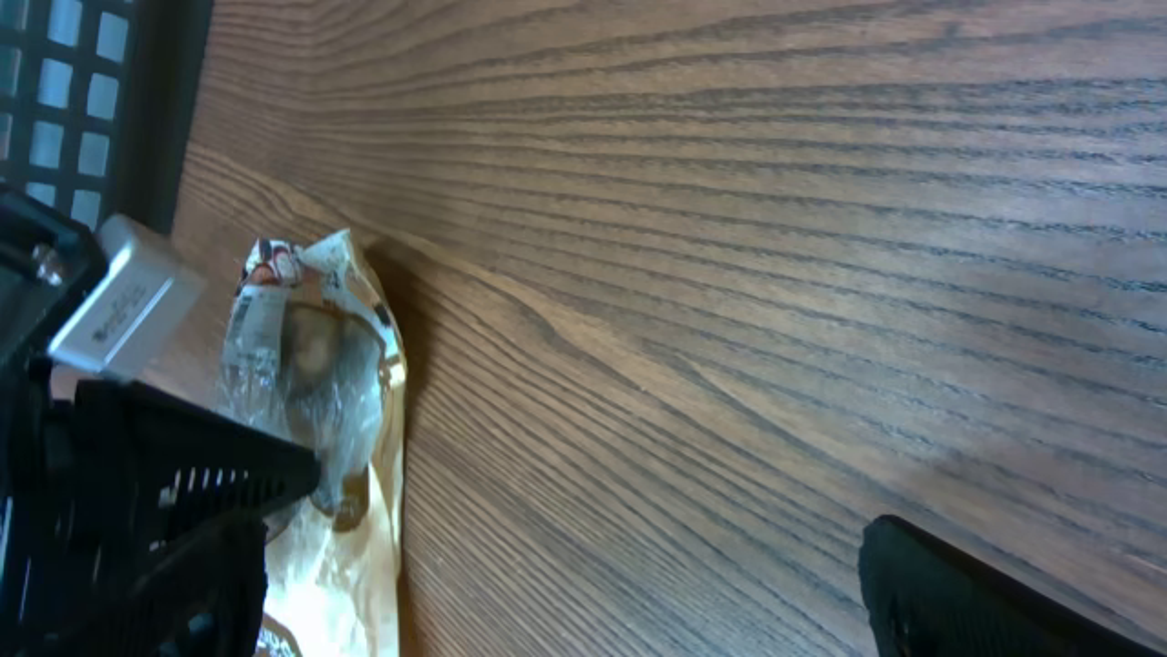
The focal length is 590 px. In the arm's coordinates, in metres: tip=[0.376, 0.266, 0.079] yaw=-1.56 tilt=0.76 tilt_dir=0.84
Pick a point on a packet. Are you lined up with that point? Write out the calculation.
Packet: at (310, 385)
Going straight down, the gripper lands at: (754, 465)
Gap right in the image ~ -0.184 m
Gap up in the image ~ 0.017 m
Image right, in the arm's axes = (cos(yaw), sin(yaw)) = (cos(-1.56), sin(-1.56)) = (0.011, -1.000)
Image up, in the arm's axes = (-sin(yaw), cos(yaw)) = (1.000, 0.011)
Move = gap right * image right + gap up * image up = -0.184 * (0.011, -1.000) + 0.017 * (1.000, 0.011) = (0.015, 0.184) m
Goal = tip + move = (0.376, 0.266) + (0.015, 0.184) = (0.391, 0.450) m
Length of the move = sqrt(0.015**2 + 0.184**2) = 0.185 m
Lined up (within 0.02 m)? 0.185 >= 0.02, so no
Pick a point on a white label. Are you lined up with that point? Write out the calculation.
White label: at (258, 316)
Going straight down, the gripper lands at: (754, 465)
Gap right in the image ~ -0.211 m
Gap up in the image ~ 0.047 m
Image right, in the arm's axes = (cos(yaw), sin(yaw)) = (cos(-1.56), sin(-1.56)) = (0.011, -1.000)
Image up, in the arm's axes = (-sin(yaw), cos(yaw)) = (1.000, 0.011)
Move = gap right * image right + gap up * image up = -0.211 * (0.011, -1.000) + 0.047 * (1.000, 0.011) = (0.045, 0.212) m
Goal = tip + move = (0.376, 0.266) + (0.045, 0.212) = (0.421, 0.478) m
Length of the move = sqrt(0.045**2 + 0.212**2) = 0.217 m
Lined up (within 0.02 m)? 0.217 >= 0.02, so no
